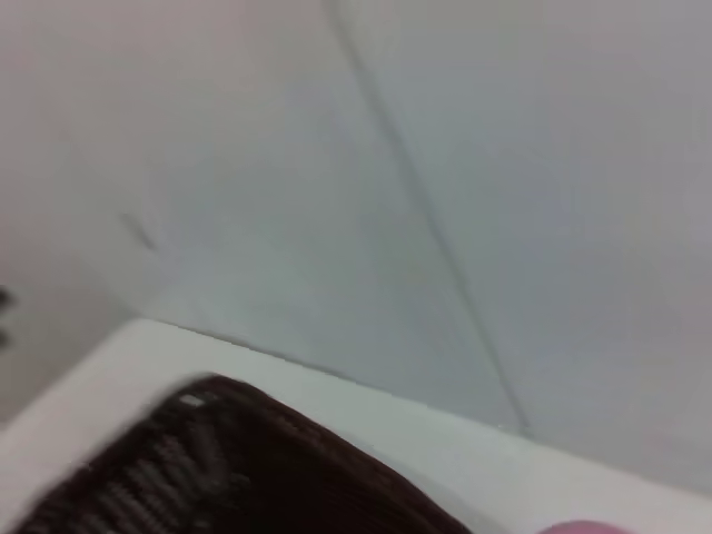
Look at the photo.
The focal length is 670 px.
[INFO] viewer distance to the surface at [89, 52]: 43.9 cm
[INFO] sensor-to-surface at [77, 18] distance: 41.6 cm
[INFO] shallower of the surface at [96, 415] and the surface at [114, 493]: The surface at [114, 493]
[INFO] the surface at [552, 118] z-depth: 26.3 cm
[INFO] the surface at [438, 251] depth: 37.4 cm
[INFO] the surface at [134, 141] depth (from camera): 50.1 cm
